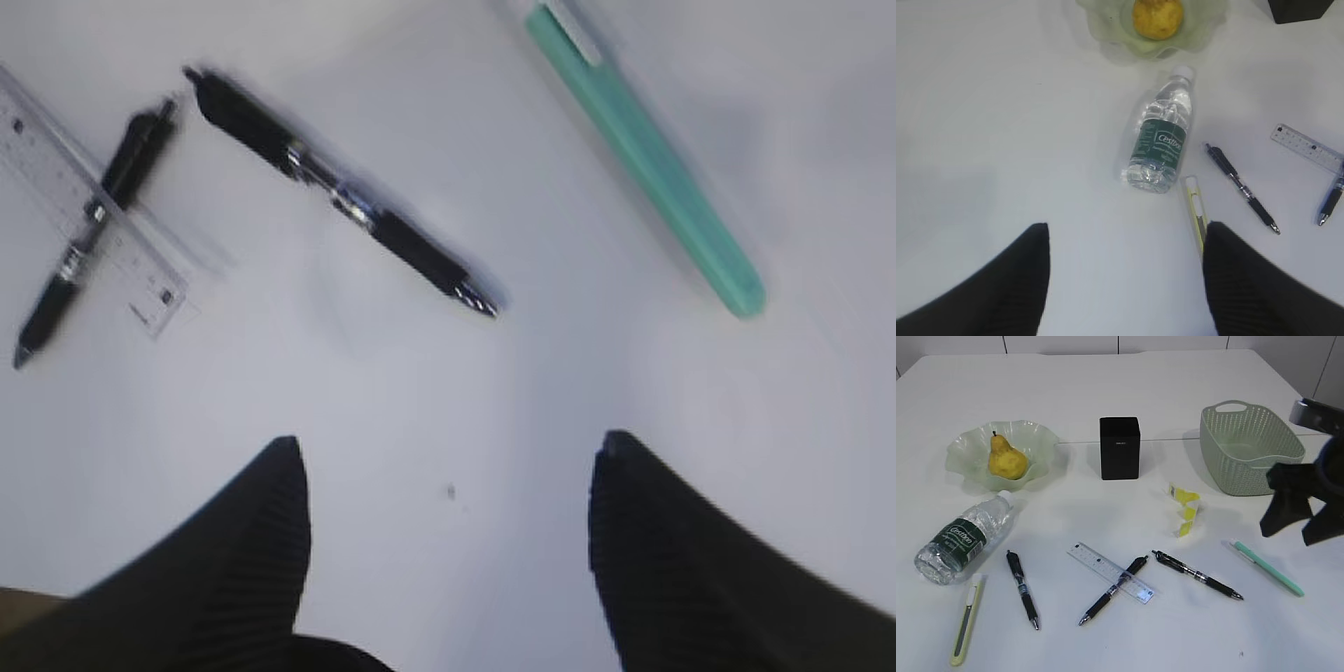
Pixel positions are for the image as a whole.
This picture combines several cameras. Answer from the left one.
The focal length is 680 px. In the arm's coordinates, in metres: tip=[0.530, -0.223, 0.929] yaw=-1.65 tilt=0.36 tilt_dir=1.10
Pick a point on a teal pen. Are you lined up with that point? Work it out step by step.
Teal pen: at (646, 157)
Where the gripper would land: (561, 278)
Error right in the image ~ 0.026 m
Error up in the image ~ 0.043 m
Image right, in the arm's axes = (cos(yaw), sin(yaw)) = (cos(-1.65), sin(-1.65)) = (-0.079, -0.997)
Image up, in the arm's axes = (-sin(yaw), cos(yaw)) = (0.997, -0.079)
Move = error right * image right + error up * image up = 0.026 * (-0.079, -0.997) + 0.043 * (0.997, -0.079) = (0.041, -0.029) m
New position = tip + move = (0.530, -0.223) + (0.041, -0.029) = (0.571, -0.252) m
Length of the move = sqrt(0.041**2 + (-0.029)**2) = 0.050 m
Lined up (within 0.02 m)? 0.050 >= 0.02, so no
